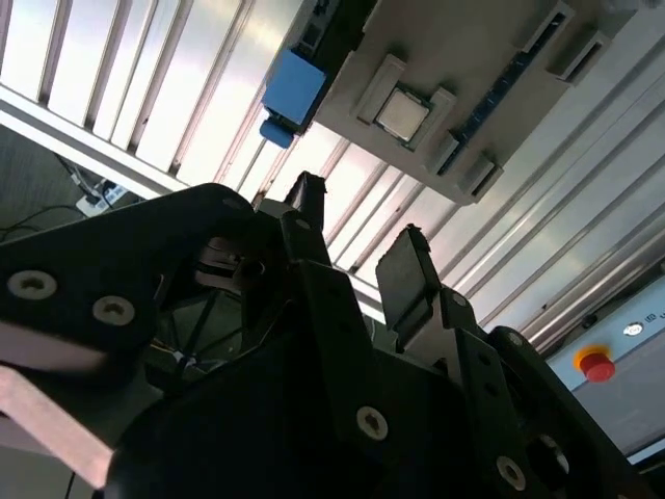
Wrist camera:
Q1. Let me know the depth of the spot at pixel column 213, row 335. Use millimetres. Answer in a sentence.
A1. From the viewpoint of this photo, the spot at pixel column 213, row 335 is 1539mm away.

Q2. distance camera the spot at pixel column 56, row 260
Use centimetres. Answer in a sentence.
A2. Along the camera's viewing axis, the spot at pixel column 56, row 260 is 6.9cm out.

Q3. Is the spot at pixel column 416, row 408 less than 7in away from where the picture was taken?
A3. yes

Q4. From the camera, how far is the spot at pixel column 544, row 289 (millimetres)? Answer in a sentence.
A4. From the viewpoint of this photo, the spot at pixel column 544, row 289 is 430mm away.

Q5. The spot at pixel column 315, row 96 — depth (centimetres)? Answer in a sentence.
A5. The spot at pixel column 315, row 96 has a depth from the camera of 18.5cm.

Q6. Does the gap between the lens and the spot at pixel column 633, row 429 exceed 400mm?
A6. yes

